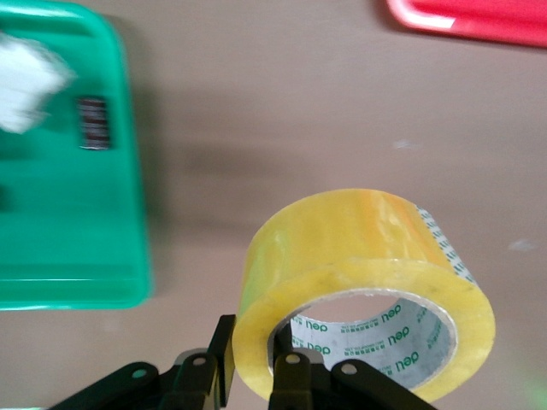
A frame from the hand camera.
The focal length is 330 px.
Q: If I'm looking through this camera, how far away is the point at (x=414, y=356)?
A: I'd say 16 centimeters.
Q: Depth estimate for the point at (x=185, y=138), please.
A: Somewhere near 36 centimeters.
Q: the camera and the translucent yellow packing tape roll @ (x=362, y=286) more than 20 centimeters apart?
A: no
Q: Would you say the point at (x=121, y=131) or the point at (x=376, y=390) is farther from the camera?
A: The point at (x=121, y=131) is more distant.
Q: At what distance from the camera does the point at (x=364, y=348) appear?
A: Approximately 18 centimeters.
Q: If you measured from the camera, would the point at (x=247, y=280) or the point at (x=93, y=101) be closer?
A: the point at (x=247, y=280)
